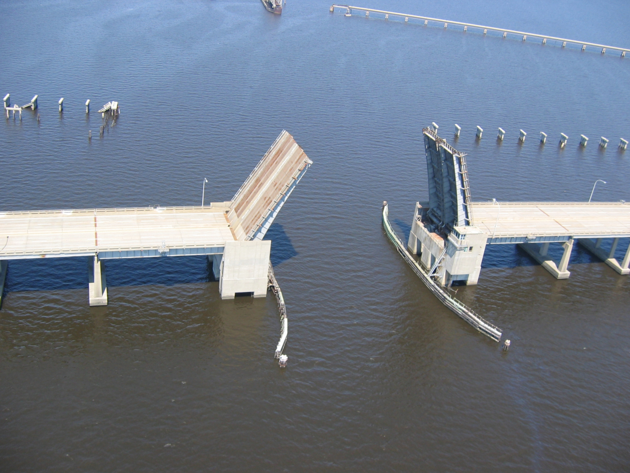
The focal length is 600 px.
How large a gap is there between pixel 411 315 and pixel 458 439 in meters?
21.4

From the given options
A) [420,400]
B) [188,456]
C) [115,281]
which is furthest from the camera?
[115,281]

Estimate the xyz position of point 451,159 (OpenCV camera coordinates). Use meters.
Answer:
(18.25, -10.21, 79.75)

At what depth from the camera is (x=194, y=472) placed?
52.3m

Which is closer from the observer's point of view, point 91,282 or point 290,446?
point 290,446

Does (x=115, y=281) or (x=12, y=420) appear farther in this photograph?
(x=115, y=281)

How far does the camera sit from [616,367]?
71000 millimetres

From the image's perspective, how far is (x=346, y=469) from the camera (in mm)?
54188

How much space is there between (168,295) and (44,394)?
2072 cm

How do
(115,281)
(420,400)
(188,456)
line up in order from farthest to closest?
1. (115,281)
2. (420,400)
3. (188,456)

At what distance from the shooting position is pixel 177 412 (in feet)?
191

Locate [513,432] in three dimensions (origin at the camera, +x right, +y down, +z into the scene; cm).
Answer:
(1995, 1969, 6016)

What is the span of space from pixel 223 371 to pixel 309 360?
967 cm

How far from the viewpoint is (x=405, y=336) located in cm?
7369

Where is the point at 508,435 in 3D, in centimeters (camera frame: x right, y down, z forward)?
(1930, 1985, 5978)

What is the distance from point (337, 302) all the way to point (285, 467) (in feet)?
89.5

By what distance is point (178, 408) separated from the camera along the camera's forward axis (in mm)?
58812

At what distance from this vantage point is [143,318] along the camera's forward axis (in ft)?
234

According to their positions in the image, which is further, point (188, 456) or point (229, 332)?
point (229, 332)

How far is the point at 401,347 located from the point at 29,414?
40.4m

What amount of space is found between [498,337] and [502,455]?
1866cm

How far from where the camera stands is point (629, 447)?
196ft

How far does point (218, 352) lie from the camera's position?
67438mm
